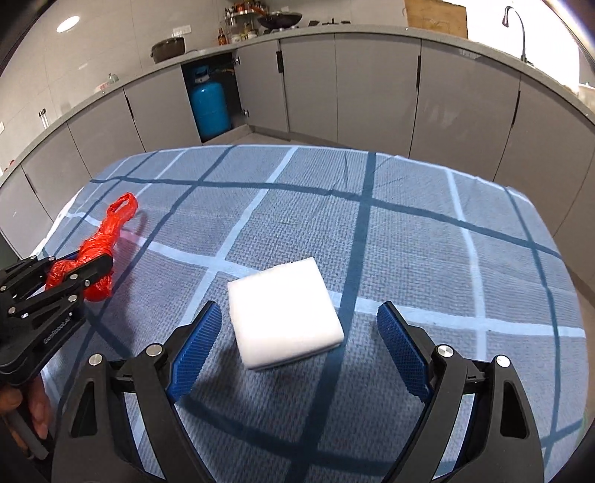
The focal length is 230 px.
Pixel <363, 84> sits 0.862 m from the camera.
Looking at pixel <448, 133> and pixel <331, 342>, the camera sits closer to pixel <331, 342>.
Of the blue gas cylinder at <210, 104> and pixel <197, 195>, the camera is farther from the blue gas cylinder at <210, 104>.
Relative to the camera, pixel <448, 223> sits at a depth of 0.186 m.
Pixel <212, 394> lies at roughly 0.113 m from the camera.
